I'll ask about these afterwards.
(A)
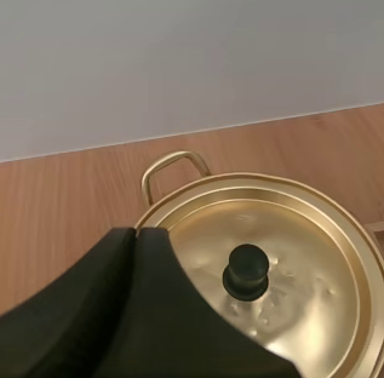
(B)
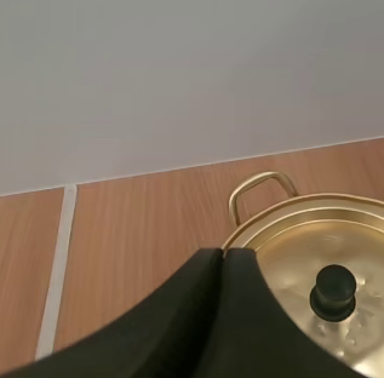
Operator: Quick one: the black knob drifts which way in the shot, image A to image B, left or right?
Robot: right
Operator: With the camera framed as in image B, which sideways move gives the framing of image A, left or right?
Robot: right
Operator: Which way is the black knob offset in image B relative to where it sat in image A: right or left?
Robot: right
